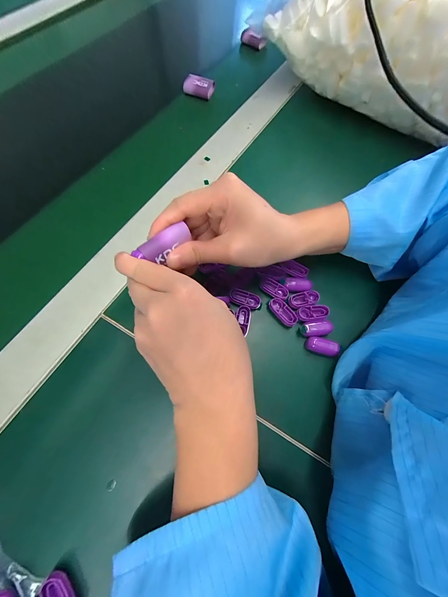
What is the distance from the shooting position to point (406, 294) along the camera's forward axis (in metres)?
0.241

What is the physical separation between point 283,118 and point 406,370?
384mm

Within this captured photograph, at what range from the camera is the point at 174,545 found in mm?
130

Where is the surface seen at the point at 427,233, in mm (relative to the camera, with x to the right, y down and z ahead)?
(187, -59, 222)

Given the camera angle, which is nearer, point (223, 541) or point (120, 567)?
point (223, 541)

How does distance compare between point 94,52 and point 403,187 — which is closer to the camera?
point 403,187

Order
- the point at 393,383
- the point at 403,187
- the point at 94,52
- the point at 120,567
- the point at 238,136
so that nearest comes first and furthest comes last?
the point at 120,567 → the point at 393,383 → the point at 403,187 → the point at 238,136 → the point at 94,52

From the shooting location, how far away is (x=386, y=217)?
220mm

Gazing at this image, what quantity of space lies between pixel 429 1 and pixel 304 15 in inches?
5.21

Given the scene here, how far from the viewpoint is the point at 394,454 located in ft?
0.440

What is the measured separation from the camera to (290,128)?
374 millimetres

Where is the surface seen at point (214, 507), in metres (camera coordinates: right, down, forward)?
(-0.006, 0.113, 0.131)

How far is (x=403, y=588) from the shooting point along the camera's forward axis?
10.5cm

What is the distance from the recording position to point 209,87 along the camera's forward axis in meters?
0.380

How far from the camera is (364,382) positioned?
19.8cm

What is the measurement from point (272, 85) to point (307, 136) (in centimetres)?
11.7

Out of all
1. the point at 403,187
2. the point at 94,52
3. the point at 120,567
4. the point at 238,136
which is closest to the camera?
the point at 120,567

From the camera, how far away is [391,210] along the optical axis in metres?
0.222

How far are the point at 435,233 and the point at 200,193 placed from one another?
207mm

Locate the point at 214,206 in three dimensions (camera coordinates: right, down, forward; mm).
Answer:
(-7, -69, 181)

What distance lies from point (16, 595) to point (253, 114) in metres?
0.555

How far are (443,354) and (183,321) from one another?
0.592 ft

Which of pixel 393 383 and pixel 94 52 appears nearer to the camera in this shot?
pixel 393 383
